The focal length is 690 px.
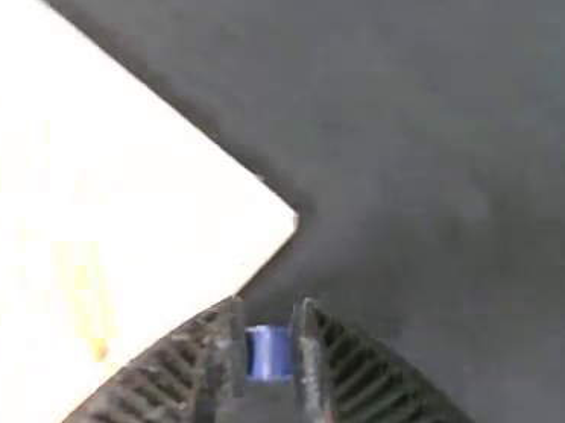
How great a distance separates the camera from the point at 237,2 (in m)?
0.141

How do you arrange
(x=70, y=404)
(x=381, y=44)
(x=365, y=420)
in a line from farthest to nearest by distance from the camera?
(x=70, y=404)
(x=381, y=44)
(x=365, y=420)

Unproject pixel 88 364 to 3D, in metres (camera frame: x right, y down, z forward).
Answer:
(-0.048, 0.038, 0.171)

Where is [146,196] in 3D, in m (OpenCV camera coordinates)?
(-0.030, -0.003, 0.155)

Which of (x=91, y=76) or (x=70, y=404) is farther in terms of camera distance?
(x=70, y=404)

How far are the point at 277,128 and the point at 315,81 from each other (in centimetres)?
1.3

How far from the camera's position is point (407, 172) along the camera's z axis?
153 millimetres

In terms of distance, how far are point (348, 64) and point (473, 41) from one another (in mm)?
26

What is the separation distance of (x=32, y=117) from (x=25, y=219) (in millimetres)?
24

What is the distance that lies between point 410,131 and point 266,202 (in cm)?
3.5

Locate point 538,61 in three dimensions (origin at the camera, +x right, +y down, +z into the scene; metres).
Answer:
(0.053, -0.031, 0.143)

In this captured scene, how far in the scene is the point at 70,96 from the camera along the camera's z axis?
148 millimetres

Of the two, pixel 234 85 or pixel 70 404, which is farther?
pixel 70 404

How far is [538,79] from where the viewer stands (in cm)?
14.5

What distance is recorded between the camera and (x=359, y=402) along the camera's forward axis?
0.103 metres

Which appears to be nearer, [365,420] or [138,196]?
[365,420]

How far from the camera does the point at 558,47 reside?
142mm

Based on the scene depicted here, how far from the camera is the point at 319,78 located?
0.479ft

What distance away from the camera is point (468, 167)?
152 millimetres

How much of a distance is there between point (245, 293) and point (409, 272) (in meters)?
0.040

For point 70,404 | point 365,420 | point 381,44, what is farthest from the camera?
point 70,404

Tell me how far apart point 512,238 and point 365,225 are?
0.035m

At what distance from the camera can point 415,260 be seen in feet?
0.530
